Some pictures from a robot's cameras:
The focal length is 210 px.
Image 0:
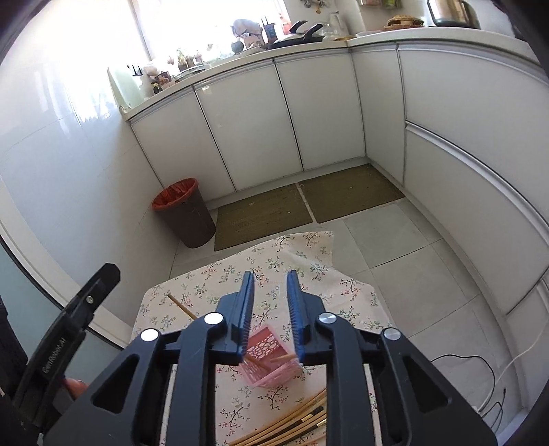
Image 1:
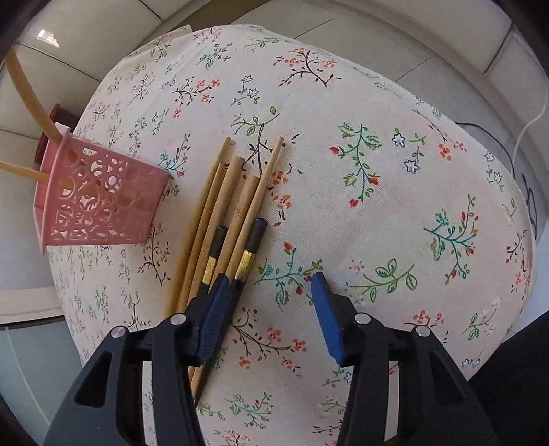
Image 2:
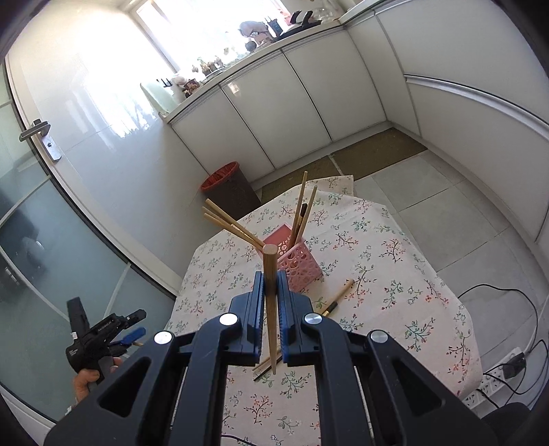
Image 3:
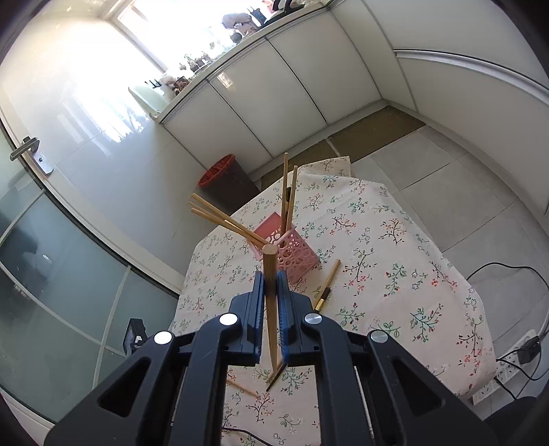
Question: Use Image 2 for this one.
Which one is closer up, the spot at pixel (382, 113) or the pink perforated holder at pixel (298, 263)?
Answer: Going with the pink perforated holder at pixel (298, 263).

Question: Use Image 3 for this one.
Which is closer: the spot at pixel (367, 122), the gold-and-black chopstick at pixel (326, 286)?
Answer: The gold-and-black chopstick at pixel (326, 286) is in front.

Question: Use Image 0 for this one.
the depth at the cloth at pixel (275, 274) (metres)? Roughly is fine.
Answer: It's 0.47 m away.

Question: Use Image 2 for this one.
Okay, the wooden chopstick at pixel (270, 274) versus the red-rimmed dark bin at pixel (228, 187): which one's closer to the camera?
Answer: That would be the wooden chopstick.

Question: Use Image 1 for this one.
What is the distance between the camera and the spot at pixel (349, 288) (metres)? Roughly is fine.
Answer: Maybe 0.11 m.

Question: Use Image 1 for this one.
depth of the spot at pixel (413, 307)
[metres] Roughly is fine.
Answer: Maybe 0.10 m.

